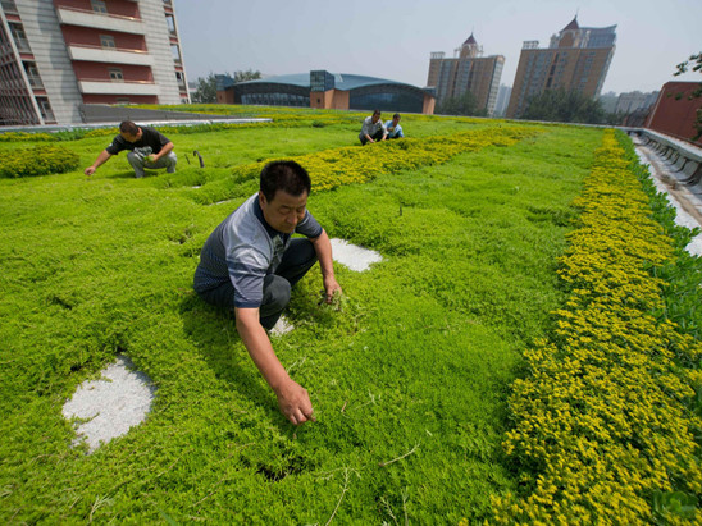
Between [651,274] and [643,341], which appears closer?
[643,341]

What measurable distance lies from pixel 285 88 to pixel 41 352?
7069 centimetres

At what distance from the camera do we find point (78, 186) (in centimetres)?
604

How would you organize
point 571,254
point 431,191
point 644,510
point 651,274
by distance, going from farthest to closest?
point 431,191 > point 571,254 > point 651,274 > point 644,510

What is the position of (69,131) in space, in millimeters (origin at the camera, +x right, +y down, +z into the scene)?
(-11274, -5303, 12730)

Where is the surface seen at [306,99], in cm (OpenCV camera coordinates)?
(-857, -3212, 6142)

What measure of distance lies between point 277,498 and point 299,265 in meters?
1.79

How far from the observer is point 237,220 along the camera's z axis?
7.25 feet

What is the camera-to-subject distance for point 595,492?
144 centimetres

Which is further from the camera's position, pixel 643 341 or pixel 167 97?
pixel 167 97

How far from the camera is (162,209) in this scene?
5084 mm

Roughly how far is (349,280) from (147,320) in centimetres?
193

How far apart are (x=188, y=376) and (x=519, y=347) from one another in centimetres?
262

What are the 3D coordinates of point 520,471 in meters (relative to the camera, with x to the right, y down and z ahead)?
(0.94, 1.15, 1.72)

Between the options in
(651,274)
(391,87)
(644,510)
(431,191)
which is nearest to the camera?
(644,510)

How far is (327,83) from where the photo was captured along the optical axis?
55956mm

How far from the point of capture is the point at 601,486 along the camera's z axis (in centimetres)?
147

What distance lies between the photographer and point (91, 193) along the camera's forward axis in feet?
18.6

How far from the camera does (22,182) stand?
6.71 m

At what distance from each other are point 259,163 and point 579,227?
6.15 metres

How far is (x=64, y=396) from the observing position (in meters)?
2.24

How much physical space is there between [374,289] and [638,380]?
2.13 metres
